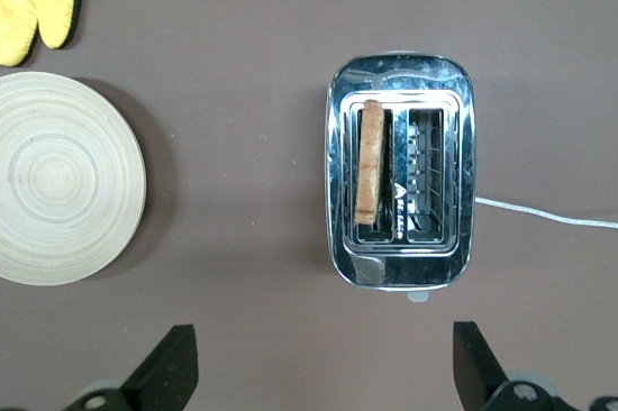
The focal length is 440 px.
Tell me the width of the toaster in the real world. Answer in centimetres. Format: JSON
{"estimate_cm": 15.3}
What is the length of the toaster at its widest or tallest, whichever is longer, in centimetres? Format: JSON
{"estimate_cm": 24.7}
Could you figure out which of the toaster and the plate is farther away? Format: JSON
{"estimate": "plate"}
